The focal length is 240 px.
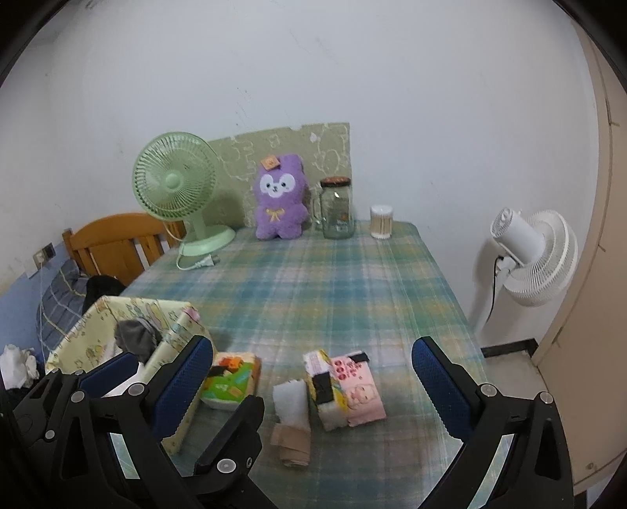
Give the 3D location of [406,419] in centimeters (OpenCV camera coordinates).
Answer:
(9.7, 15.2, 19.7)

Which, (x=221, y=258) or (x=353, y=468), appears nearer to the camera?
(x=353, y=468)

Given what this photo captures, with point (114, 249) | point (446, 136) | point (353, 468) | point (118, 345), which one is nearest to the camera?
point (353, 468)

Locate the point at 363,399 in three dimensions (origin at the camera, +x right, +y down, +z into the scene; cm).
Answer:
(5.4, 13.3, 21.9)

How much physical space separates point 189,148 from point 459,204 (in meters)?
0.72

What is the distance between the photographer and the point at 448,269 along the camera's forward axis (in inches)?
27.59

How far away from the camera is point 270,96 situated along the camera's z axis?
1.660ft

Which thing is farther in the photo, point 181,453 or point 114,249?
point 114,249

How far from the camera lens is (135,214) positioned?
697mm

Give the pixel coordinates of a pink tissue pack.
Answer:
(345, 388)

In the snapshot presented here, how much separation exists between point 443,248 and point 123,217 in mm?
1135

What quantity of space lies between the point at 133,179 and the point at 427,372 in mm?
613

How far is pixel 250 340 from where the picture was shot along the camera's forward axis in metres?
0.32

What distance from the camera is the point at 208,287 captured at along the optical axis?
1.458 feet

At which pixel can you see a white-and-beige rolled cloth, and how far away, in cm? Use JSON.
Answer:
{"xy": [292, 415], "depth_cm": 19.9}

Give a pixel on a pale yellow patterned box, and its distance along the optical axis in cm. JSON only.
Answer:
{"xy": [176, 333], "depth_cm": 20.7}

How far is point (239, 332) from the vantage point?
0.33 meters

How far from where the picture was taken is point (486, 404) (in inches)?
2.11

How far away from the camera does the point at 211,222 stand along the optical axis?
2.344 ft

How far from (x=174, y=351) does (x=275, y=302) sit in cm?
20.6

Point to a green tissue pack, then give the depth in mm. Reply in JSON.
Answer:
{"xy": [231, 380], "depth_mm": 232}
